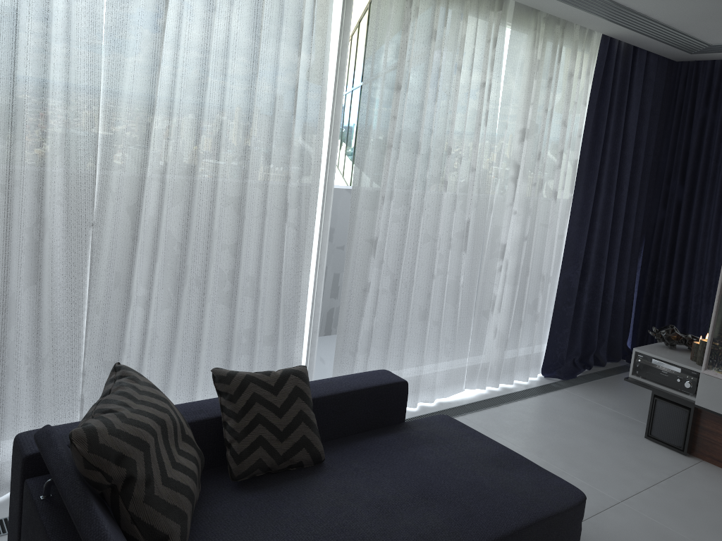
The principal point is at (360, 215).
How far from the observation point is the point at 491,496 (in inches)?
91.9

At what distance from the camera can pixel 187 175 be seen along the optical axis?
278cm

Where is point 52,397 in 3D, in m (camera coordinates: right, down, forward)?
(-1.28, 0.76, 2.59)

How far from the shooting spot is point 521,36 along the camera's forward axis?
3978mm

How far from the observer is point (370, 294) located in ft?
11.6

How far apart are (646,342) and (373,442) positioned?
3580 mm

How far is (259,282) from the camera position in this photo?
3093 millimetres

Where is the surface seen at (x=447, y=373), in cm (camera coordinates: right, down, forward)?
(56, 102, 401)

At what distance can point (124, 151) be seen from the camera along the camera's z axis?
2.66 m

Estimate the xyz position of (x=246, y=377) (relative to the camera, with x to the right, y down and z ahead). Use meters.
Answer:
(-0.44, 0.62, 2.37)

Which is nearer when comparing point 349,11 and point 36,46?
point 36,46

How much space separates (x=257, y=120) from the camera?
9.90 ft

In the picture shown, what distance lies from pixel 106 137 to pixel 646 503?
3.02 meters

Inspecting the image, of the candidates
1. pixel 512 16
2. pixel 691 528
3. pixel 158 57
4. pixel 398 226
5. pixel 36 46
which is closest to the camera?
pixel 36 46

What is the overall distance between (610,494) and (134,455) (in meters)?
2.41

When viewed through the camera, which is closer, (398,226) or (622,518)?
(622,518)

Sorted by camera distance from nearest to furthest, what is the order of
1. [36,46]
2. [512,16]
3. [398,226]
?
[36,46] → [398,226] → [512,16]

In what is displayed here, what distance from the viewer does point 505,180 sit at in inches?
161

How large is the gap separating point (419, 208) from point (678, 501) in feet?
6.51

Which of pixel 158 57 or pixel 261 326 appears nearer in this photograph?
pixel 158 57

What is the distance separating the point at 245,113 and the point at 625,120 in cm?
326

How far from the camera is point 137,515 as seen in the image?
1674 millimetres

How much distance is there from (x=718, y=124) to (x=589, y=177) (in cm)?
118
